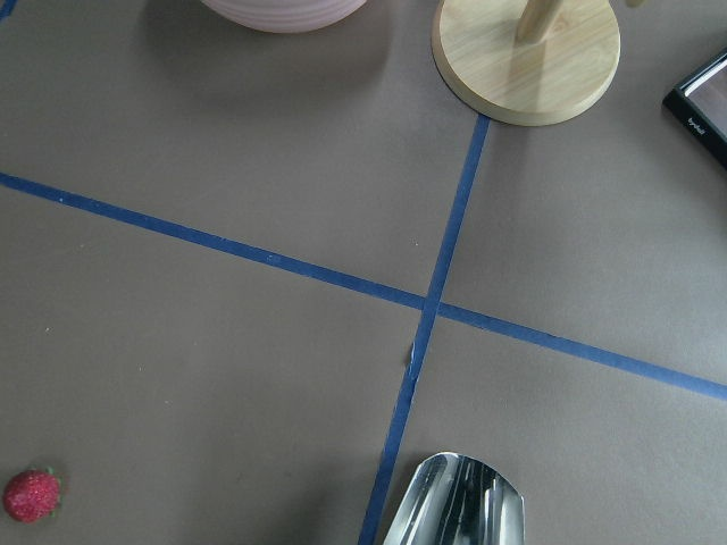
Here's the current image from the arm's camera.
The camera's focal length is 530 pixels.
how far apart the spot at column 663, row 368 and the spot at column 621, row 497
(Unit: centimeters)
Around 9.5 centimeters, point to point.

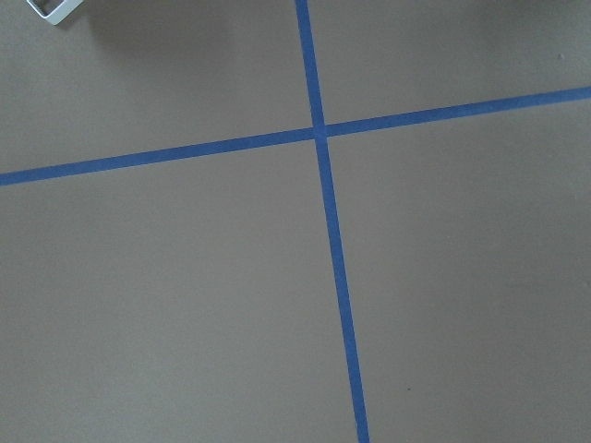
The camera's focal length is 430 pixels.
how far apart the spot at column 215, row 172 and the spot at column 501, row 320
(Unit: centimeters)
Around 27.4 centimeters, point to point.

